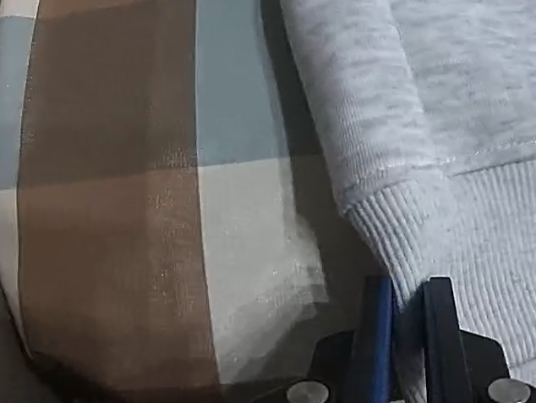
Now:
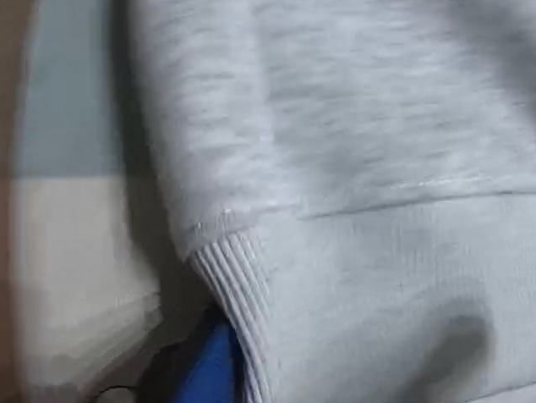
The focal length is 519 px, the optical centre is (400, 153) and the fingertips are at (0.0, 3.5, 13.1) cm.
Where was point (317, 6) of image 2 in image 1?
out of view
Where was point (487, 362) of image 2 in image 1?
out of view
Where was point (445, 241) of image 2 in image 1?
out of view
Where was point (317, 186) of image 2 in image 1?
[464, 147]
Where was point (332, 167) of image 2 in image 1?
[476, 130]
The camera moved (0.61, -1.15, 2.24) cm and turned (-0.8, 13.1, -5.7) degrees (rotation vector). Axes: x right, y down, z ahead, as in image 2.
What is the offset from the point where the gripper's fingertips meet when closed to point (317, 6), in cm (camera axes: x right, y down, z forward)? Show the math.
Match in image 1: out of view, so can't triangulate
Estimated depth: about 15.2 cm
Right of the camera: about -2.5 cm
Down from the camera: about -4.5 cm
Offset = (right, down, depth) - fingertips = (-2.5, -4.5, 15.2) - (0.0, 3.5, 13.1) = (-2.5, -8.0, 2.1) cm
Between the fingers? no
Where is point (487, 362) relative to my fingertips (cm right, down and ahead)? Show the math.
Match in image 1: out of view, so can't triangulate
Estimated depth: about 13.8 cm
Right of the camera: about 2.5 cm
Down from the camera: about 5.9 cm
Offset = (right, down, depth) - fingertips = (2.5, 5.9, 13.8) - (0.0, 3.5, 13.1) = (2.5, 2.4, 0.7) cm
Between the fingers? no
